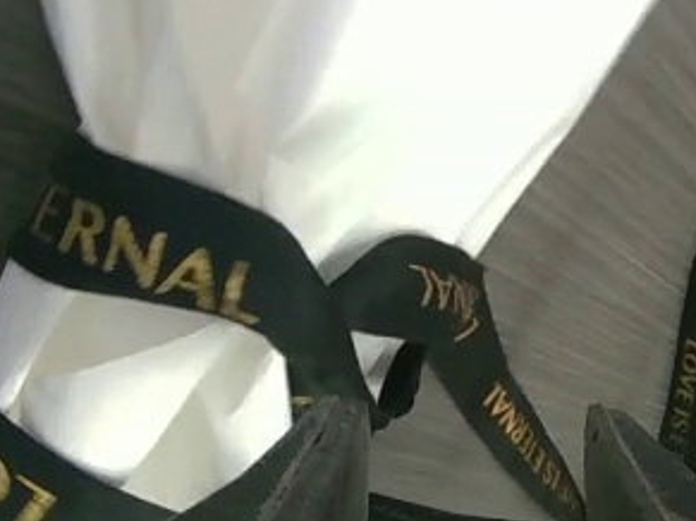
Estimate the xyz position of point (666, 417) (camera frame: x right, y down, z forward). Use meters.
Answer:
(0.157, 0.077, 0.445)

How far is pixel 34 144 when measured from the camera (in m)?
0.211

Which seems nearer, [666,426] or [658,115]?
[658,115]

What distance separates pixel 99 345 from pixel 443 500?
193 mm

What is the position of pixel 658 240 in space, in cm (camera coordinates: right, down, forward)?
(13.2, -0.9, 38.7)

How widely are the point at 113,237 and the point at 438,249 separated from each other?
0.080 metres

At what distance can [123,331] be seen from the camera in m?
0.188

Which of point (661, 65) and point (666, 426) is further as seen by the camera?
point (666, 426)

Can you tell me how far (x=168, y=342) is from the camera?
0.188m

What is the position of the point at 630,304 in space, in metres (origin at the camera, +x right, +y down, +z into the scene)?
(0.120, 0.019, 0.389)

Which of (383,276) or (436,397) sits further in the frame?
(436,397)

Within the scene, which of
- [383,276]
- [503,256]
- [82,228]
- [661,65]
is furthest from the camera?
[661,65]

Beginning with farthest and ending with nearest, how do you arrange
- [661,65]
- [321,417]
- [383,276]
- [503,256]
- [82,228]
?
[661,65] > [503,256] > [383,276] > [82,228] > [321,417]

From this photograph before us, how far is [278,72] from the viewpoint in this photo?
0.179m

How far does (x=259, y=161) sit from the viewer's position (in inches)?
7.17

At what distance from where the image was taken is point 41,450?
18.1 centimetres

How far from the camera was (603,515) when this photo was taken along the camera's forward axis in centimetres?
11.3

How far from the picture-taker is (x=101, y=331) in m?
0.188

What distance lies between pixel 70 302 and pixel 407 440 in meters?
0.163

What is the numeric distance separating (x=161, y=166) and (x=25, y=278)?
0.035m

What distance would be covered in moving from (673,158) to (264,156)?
0.795ft

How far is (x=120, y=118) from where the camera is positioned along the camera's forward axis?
178mm

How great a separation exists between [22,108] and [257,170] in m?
0.057
